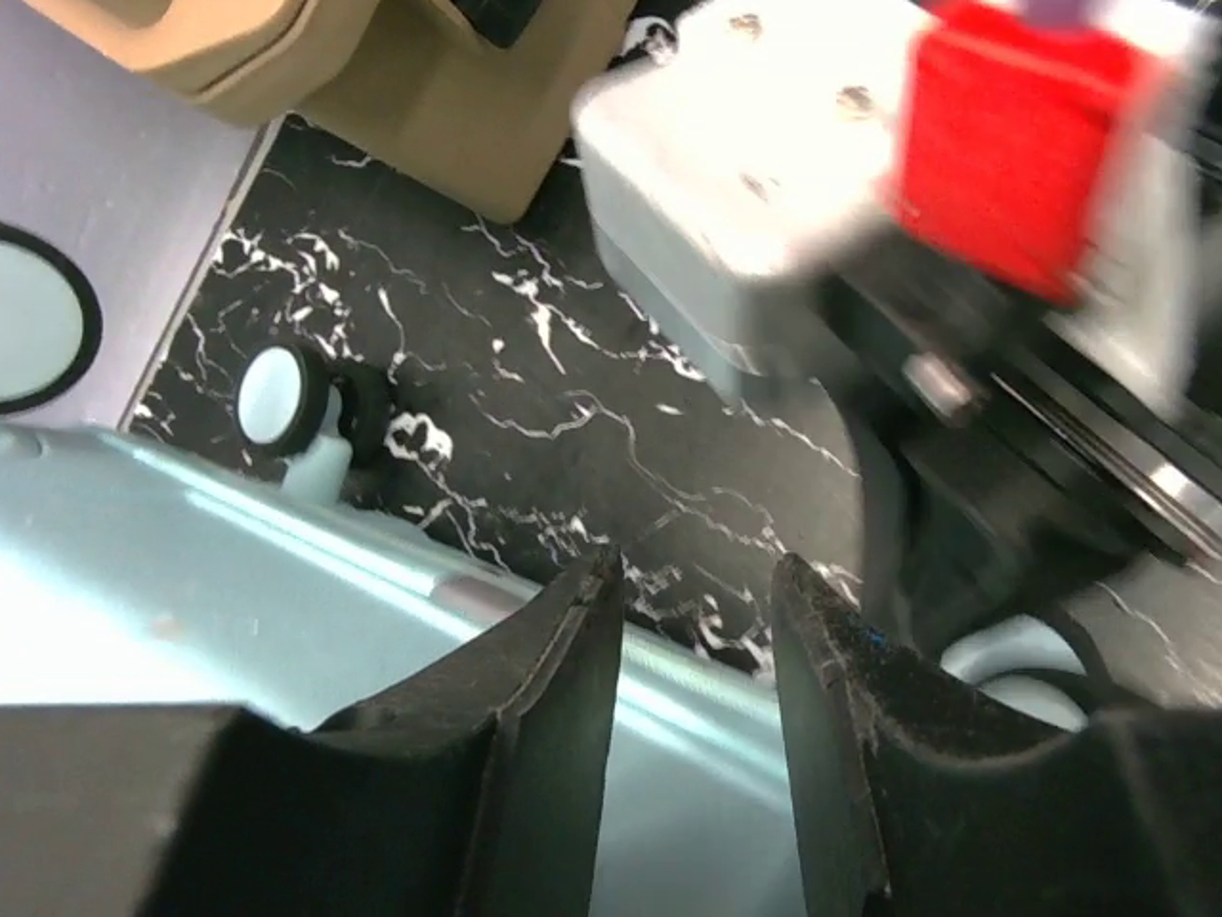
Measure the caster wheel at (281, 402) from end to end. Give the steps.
Physical span ~ 5.1 cm
Endpoints: (271, 455), (292, 346)
Apparent span = sqrt((292 - 271)**2 + (455 - 346)**2) = 111 px
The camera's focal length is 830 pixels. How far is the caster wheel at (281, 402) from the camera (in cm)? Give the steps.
Depth = focal length * physical span / apparent span = 830 * 5.1 / 111 = 38.1 cm
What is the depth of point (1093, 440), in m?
0.119
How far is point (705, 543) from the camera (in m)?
0.356
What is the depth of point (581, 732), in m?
0.105
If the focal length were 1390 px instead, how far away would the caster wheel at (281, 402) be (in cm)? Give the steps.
Depth = focal length * physical span / apparent span = 1390 * 5.1 / 111 = 63.9 cm
